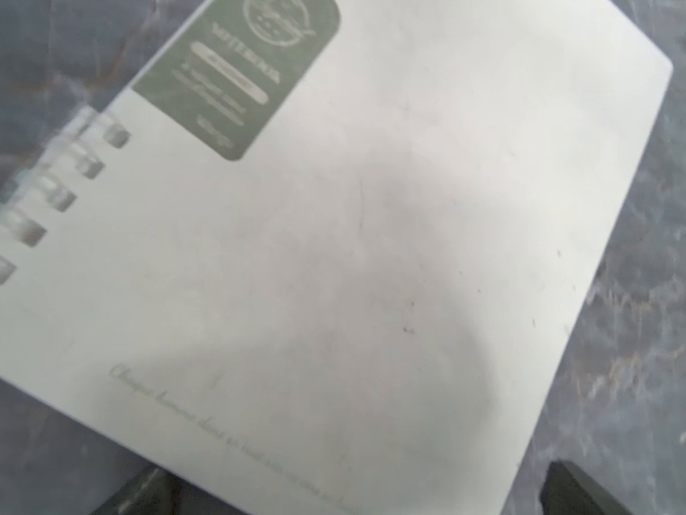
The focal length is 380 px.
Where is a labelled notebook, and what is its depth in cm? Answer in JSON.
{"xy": [292, 300], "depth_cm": 11.3}
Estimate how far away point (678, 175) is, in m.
0.161
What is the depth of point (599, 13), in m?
0.161
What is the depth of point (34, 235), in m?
0.098
